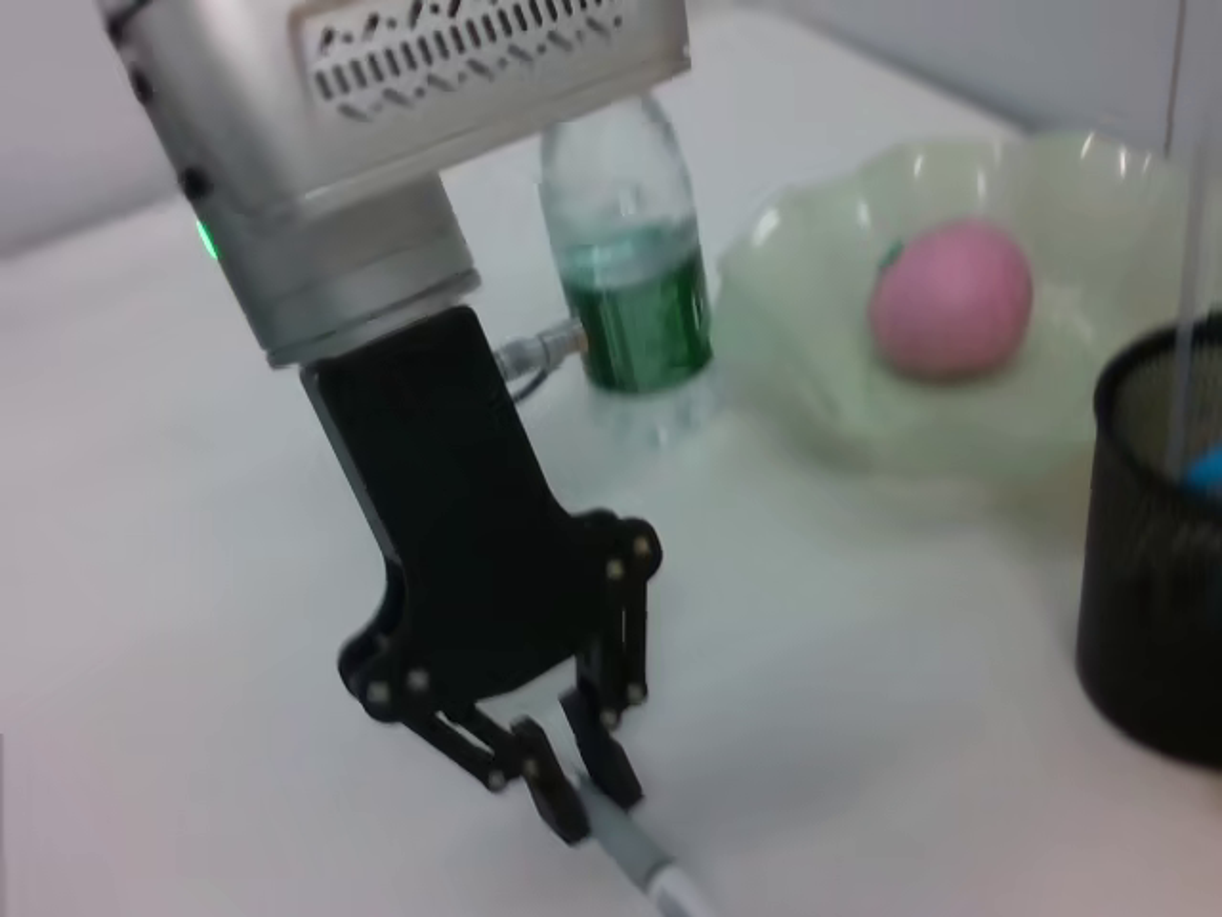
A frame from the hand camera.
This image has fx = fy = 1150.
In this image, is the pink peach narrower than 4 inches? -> yep
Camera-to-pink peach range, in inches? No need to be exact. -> 18 inches
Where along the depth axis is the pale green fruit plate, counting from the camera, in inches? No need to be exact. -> 19 inches
